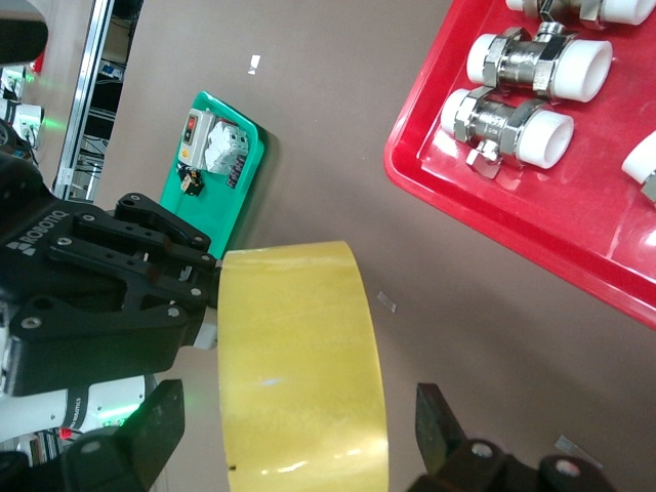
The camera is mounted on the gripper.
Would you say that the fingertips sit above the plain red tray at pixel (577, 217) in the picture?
no
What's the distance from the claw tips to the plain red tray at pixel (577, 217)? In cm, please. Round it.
27 centimeters
